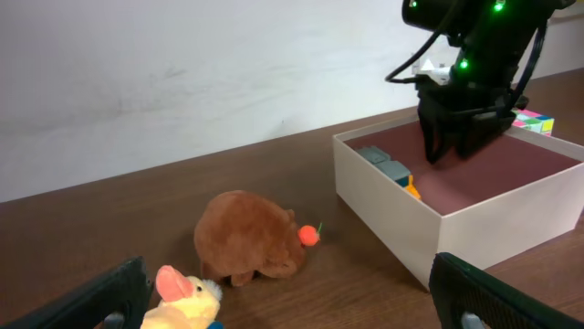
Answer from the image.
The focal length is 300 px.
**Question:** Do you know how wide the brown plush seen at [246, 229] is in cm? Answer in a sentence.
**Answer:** The width across the brown plush seen at [246, 229] works out to 10.3 cm.

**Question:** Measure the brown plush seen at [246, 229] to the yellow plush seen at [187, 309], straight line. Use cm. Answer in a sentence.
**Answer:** Taking depth into account, the brown plush seen at [246, 229] and the yellow plush seen at [187, 309] are 8.2 cm apart.

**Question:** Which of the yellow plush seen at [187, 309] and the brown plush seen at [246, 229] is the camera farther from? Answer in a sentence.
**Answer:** Looking at the yellow plush seen at [187, 309] and the brown plush seen at [246, 229], the one further back is the brown plush.

